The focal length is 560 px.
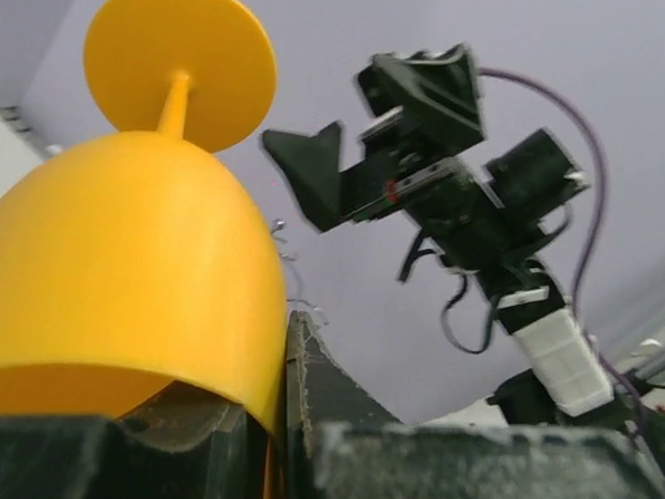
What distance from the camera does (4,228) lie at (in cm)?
9.8

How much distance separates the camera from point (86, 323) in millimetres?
80

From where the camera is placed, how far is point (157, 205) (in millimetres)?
104

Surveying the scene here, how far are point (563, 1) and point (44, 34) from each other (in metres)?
0.802

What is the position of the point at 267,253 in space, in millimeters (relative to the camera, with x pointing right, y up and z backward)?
(-14, -1, -117)

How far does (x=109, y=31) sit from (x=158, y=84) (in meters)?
0.025

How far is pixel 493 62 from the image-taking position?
80.9 centimetres

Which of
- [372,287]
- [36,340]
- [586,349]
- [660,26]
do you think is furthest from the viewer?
[372,287]

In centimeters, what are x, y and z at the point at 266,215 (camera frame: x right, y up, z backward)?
(-11.0, 5.5, -92.1)

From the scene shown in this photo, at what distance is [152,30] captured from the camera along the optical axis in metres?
0.198

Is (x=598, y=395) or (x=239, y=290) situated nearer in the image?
(x=239, y=290)

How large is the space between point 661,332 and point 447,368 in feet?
1.056

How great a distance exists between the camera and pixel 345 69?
0.848 m

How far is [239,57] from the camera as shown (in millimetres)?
207

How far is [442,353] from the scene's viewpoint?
0.921 meters

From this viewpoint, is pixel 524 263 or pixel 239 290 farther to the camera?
pixel 524 263

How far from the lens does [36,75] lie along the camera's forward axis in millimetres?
960

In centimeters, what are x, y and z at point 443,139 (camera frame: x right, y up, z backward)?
(6.4, 6.3, -32.8)

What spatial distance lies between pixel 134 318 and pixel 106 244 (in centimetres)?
1.8

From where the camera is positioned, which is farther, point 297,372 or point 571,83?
point 571,83

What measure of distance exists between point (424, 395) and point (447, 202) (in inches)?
24.68

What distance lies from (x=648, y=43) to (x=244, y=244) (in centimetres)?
83.2

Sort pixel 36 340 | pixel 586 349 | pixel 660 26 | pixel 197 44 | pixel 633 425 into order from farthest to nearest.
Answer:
pixel 660 26 → pixel 633 425 → pixel 586 349 → pixel 197 44 → pixel 36 340
